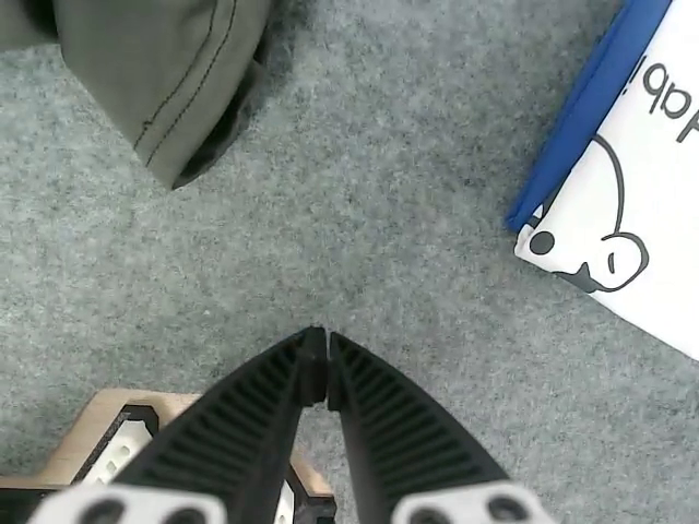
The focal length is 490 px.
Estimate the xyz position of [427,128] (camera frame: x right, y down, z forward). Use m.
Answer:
(0.031, -0.062, 0.227)

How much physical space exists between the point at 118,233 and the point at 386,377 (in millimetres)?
167

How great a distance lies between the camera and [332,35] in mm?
214

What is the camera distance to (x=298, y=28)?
0.212 metres

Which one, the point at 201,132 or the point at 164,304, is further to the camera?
the point at 164,304

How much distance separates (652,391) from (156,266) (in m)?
0.271

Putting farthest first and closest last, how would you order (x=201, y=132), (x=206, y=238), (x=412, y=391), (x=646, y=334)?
(x=646, y=334) → (x=206, y=238) → (x=201, y=132) → (x=412, y=391)

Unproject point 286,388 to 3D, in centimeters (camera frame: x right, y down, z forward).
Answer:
(-1.6, 2.8, 10.9)

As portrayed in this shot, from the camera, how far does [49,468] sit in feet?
0.826

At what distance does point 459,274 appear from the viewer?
0.810 ft

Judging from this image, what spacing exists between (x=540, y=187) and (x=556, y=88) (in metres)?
0.047

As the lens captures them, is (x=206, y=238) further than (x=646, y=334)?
No

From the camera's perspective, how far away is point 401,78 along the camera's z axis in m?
0.221

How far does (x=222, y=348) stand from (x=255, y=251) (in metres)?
0.052

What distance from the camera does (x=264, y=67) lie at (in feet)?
0.704

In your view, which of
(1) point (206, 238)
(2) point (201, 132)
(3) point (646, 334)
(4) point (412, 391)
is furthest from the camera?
(3) point (646, 334)

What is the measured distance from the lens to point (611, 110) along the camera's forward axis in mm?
212

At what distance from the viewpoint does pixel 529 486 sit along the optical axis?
0.282 meters

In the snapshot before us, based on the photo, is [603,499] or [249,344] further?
[603,499]

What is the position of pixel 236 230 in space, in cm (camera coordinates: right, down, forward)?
(-5.8, -1.5, 23.1)

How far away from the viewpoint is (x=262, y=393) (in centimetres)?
10.5

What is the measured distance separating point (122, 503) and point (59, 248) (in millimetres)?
189

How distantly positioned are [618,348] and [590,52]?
15.2 cm
